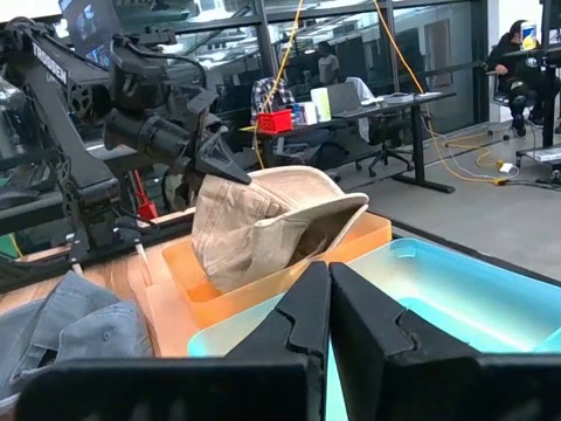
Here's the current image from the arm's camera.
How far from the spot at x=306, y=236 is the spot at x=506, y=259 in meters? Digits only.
2.253
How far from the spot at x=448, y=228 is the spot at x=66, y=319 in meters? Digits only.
2.778
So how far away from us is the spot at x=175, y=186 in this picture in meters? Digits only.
0.552
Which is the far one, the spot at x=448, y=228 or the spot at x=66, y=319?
spot at x=448, y=228
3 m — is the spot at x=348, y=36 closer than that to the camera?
No
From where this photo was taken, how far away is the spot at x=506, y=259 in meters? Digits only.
2.252
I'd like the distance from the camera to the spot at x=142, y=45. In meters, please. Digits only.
0.484
